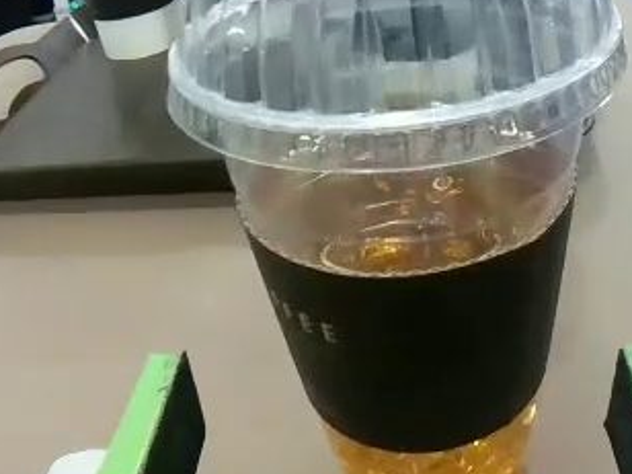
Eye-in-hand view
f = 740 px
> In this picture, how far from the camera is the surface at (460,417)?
16.6 cm.
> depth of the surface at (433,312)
14.2 cm.
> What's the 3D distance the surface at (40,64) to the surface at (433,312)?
49.2 cm.
